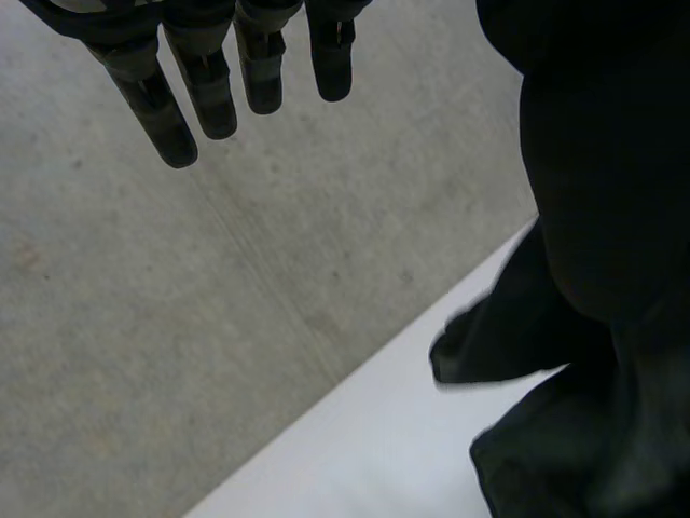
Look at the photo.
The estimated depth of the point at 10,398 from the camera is 53 cm.
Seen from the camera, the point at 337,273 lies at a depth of 72 cm.
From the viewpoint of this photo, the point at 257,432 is 64 cm away.
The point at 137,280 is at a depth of 60 cm.
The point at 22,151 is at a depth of 56 cm.
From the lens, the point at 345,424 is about 56 cm away.
